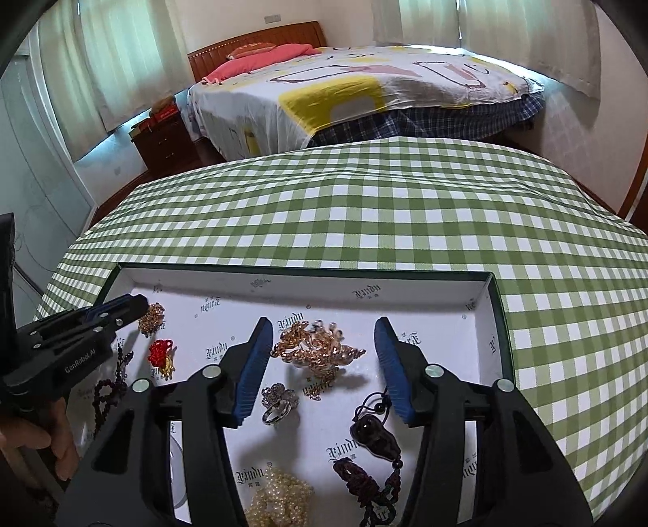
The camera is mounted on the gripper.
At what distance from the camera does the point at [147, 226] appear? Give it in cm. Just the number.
29.5
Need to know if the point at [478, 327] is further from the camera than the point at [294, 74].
No
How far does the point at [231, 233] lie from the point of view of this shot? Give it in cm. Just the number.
24.1
